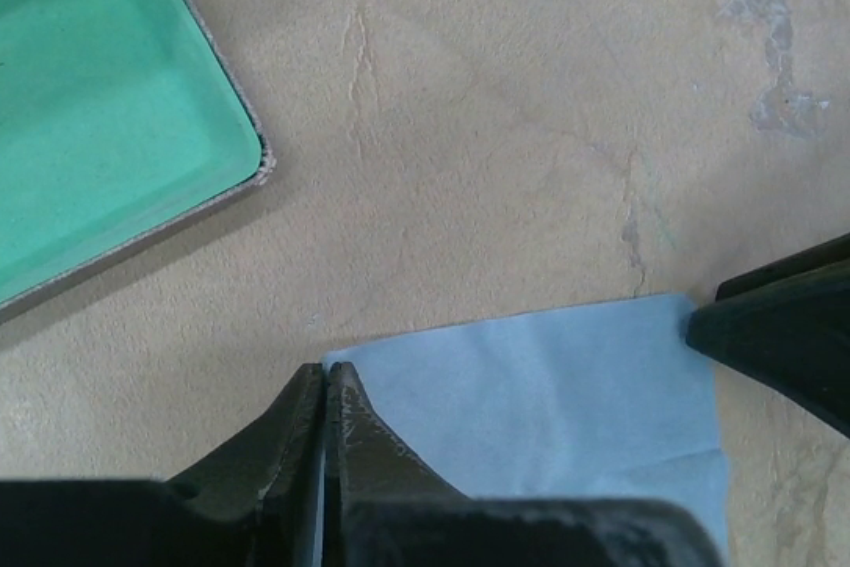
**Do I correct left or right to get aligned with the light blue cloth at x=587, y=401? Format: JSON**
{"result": "right"}

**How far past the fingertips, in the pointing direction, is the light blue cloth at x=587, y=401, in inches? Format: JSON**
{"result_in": 0.4}

